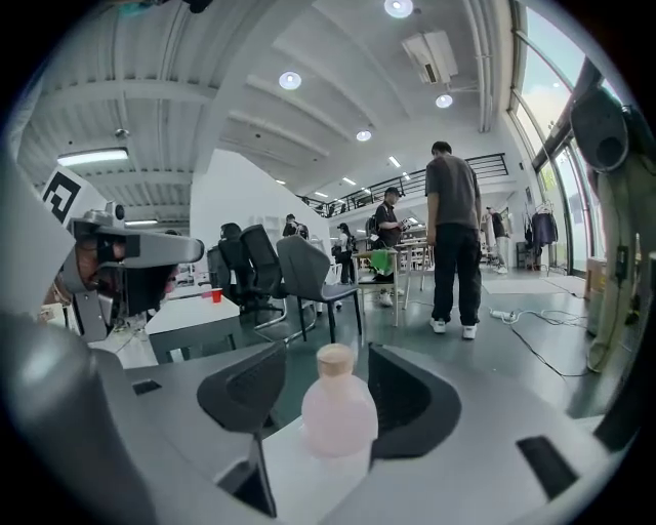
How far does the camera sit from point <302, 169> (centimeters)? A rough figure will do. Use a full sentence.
The z-distance from the camera to point <302, 169> is 734 cm.

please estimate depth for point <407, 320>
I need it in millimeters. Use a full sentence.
Relative to the camera, point <407, 320> sits at a depth of 1416 mm.

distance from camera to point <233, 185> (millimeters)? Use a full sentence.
From the lens, point <233, 185> is about 2753 mm away.

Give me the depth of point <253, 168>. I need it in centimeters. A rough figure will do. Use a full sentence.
Point <253, 168> has a depth from the camera of 322 cm.

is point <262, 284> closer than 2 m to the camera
yes

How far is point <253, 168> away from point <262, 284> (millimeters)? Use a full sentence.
Between point <253, 168> and point <262, 284>, the distance is 3410 mm.

